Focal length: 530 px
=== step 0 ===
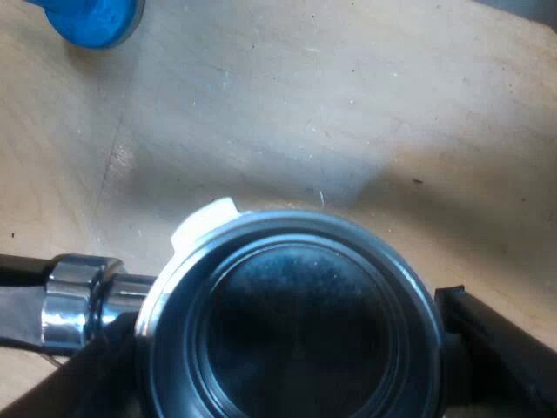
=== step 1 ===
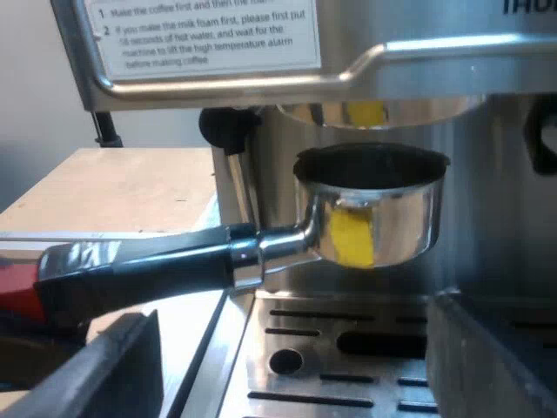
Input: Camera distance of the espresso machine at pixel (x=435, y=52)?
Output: 6.0 inches
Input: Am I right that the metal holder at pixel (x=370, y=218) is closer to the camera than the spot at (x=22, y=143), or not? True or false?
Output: true
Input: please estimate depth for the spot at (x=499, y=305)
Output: 12.7 inches
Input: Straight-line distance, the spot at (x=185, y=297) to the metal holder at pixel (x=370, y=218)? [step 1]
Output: 8.2 inches
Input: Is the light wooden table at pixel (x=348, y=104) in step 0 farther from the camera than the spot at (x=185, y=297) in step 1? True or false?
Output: false
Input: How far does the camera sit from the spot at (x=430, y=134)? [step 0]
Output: 8.6 inches
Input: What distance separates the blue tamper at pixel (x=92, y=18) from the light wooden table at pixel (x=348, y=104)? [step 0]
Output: 4.9 inches
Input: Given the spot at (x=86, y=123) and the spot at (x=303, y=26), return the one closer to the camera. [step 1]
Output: the spot at (x=303, y=26)
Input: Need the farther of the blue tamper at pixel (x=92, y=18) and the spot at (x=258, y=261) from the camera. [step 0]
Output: the blue tamper at pixel (x=92, y=18)
